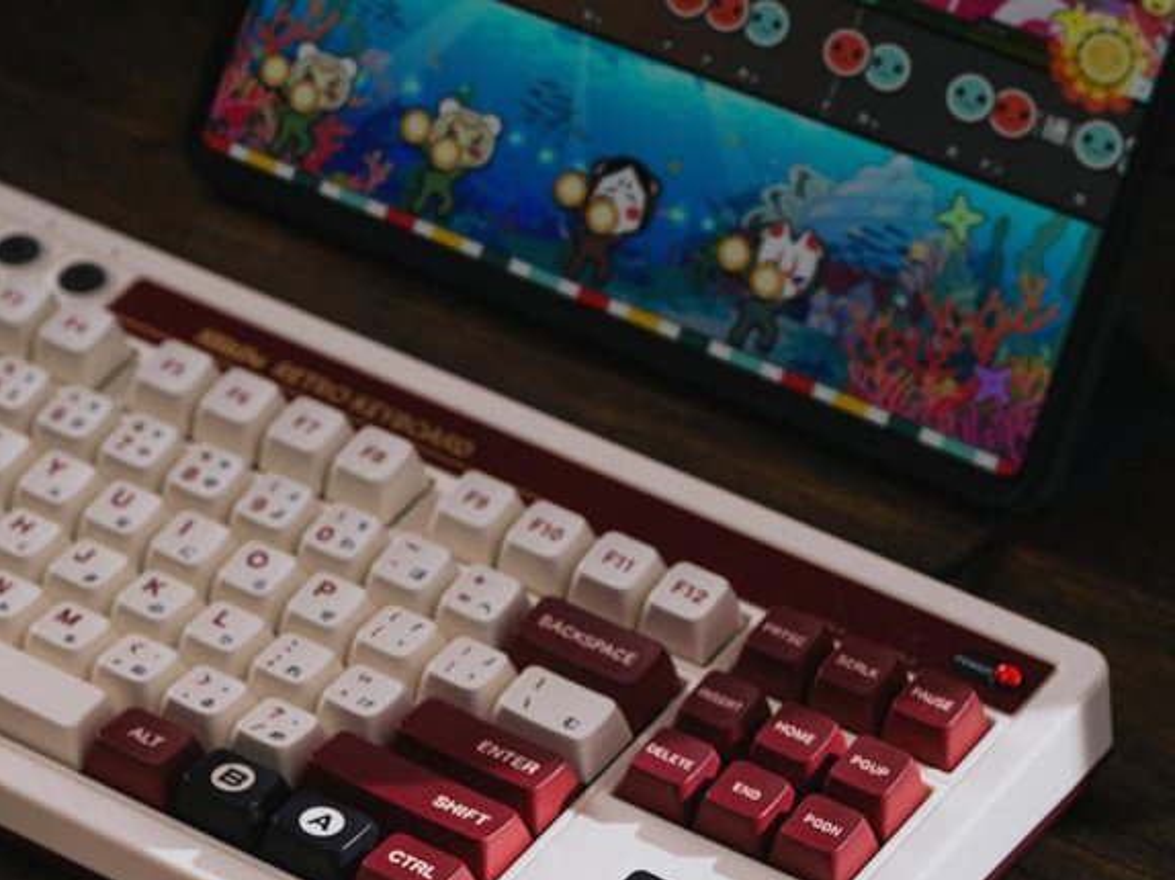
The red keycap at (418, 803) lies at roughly 90.3 cm from the camera.
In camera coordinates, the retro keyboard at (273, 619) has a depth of 95.5 cm.
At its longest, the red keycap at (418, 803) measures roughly 5.0 cm.
